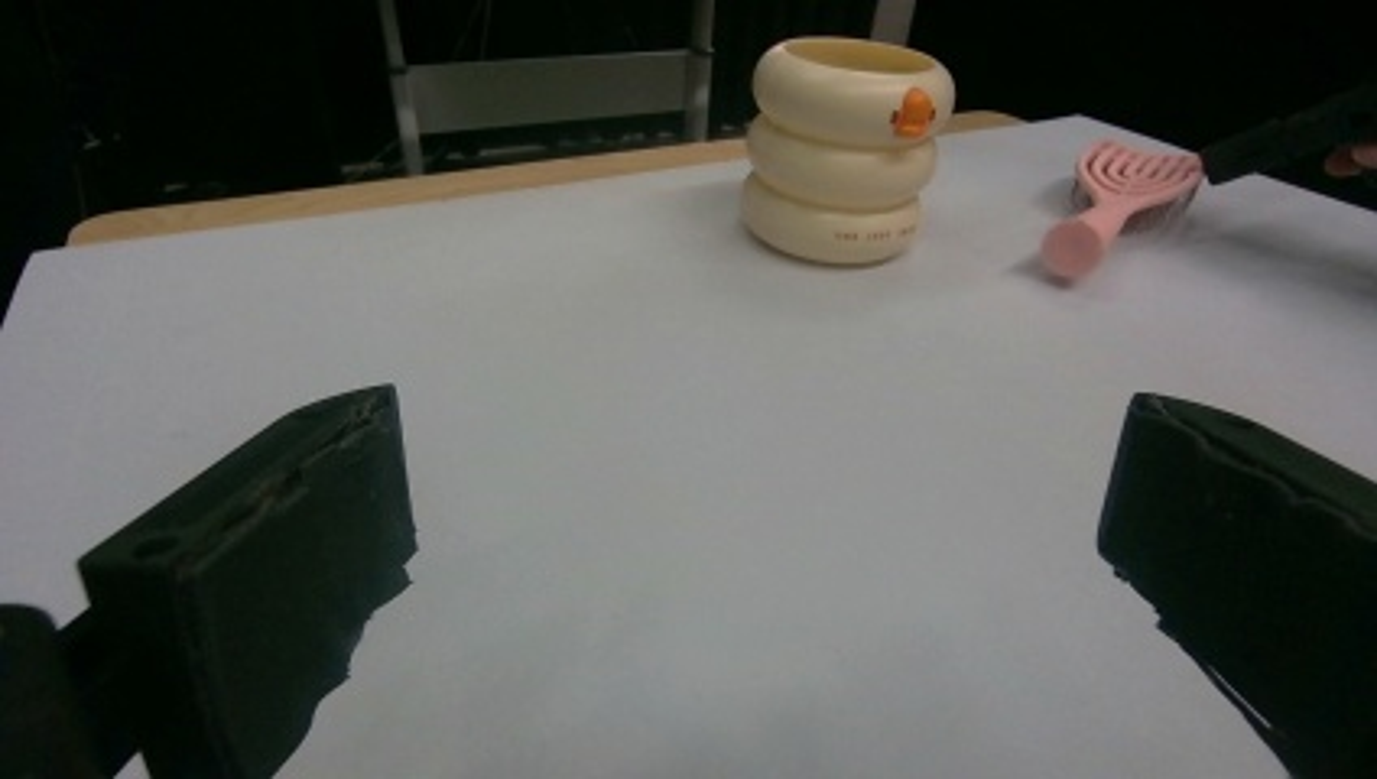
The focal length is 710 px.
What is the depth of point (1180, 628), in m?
0.08
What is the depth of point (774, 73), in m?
0.35
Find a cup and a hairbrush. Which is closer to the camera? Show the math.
Cup: pixel (852, 92), depth: about 32.8 cm
Hairbrush: pixel (1135, 183), depth: about 43.5 cm
Depths: 32.8 < 43.5
Answer: cup
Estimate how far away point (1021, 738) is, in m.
0.18
